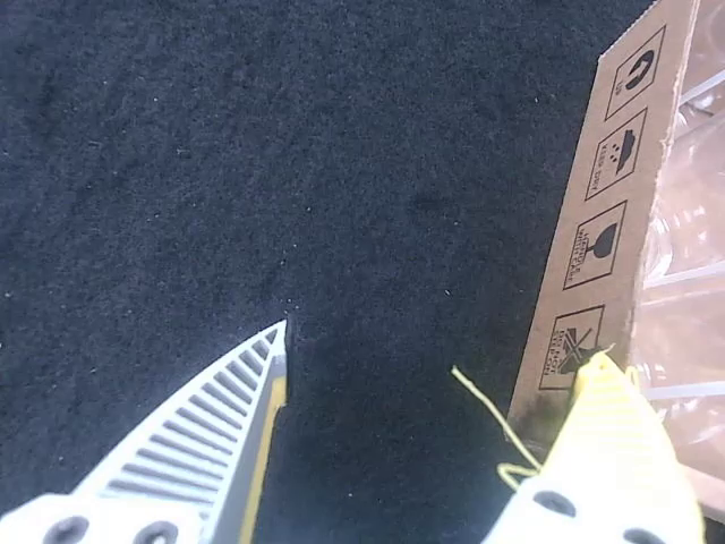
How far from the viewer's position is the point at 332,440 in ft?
0.498

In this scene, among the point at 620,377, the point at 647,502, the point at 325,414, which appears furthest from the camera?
the point at 325,414

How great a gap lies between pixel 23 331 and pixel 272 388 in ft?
0.266

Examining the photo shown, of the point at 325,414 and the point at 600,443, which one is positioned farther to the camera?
the point at 325,414

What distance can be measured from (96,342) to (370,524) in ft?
0.309

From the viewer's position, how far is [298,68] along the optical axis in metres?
0.179

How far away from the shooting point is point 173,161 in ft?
0.537

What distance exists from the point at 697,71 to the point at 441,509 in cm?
18.1

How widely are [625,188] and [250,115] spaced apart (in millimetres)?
118

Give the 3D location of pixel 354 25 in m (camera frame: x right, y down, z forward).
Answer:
(0.002, -0.087, 0.187)

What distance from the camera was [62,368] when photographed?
0.474 feet

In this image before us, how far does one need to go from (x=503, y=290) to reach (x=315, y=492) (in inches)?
3.42

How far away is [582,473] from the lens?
84mm

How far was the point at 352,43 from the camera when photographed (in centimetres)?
18.5

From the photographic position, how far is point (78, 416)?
142 millimetres

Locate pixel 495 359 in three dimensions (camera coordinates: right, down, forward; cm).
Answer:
(4.7, 3.1, 16.6)

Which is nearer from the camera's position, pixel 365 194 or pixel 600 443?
pixel 600 443

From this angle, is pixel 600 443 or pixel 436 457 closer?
pixel 600 443

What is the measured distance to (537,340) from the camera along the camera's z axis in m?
0.163

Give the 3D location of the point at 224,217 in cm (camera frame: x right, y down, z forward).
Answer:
(-3.9, -1.5, 16.2)

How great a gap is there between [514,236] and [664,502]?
11.2 cm

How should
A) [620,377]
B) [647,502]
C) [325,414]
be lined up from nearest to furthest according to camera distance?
[647,502], [620,377], [325,414]

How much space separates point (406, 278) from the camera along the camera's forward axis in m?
0.168
